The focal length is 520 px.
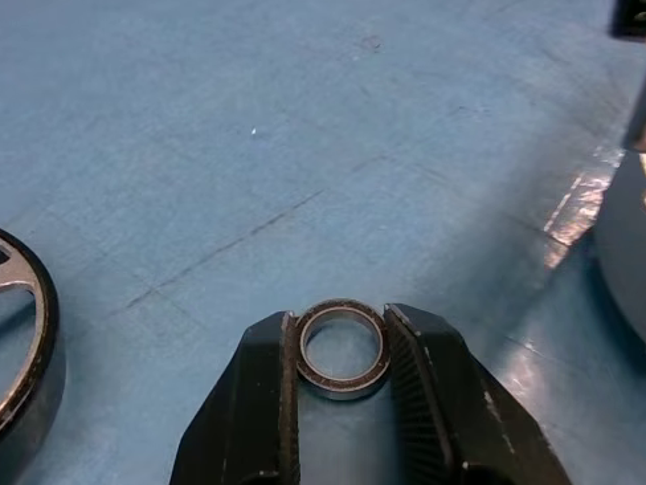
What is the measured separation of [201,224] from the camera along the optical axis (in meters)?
0.128

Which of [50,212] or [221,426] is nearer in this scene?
[221,426]

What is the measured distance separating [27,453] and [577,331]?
4.29 inches

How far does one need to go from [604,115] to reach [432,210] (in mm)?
73

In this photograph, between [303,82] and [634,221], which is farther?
[303,82]

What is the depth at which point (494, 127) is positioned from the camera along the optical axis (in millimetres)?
158

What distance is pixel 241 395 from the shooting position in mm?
73

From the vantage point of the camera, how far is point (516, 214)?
134 mm

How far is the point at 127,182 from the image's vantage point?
0.138 m

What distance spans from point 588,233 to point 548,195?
0.015 m

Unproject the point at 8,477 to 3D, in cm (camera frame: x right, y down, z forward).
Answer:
(-5.2, 3.9, 8.1)

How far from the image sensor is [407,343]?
87 mm

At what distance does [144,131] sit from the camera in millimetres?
153

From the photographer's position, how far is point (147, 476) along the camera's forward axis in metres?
0.088

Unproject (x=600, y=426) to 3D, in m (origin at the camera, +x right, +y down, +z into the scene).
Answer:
(0.051, 0.034, 0.098)

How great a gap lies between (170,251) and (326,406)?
53mm

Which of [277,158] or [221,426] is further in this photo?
[277,158]
